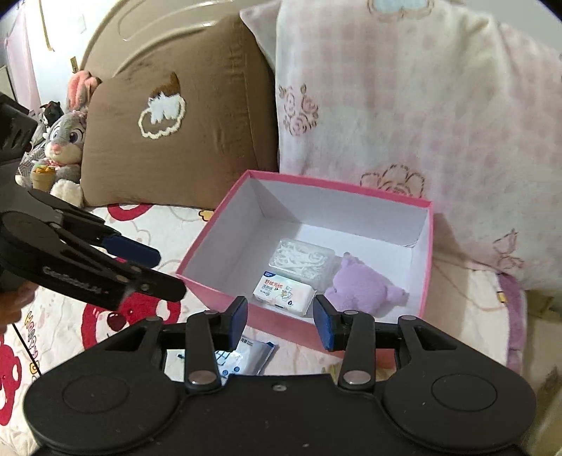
| farther from camera (the grey plush rabbit at <65, 140> vs the brown cushion at <176, 116>) | The grey plush rabbit |
| true distance the pink-and-white floral pillow at <404, 116> to the grey plush rabbit at <65, 140> | 87.3 cm |
| measured depth of the surface at <225, 165> | 41.1 cm |
| the surface at <389, 68> to the brown cushion at <176, 116> dist | 34.3 cm |
| depth reading for the pink-and-white floral pillow at <404, 116> | 26.4 cm |
| closer to camera (the surface at <209, 352> vs the surface at <389, 68>) | The surface at <209, 352> |
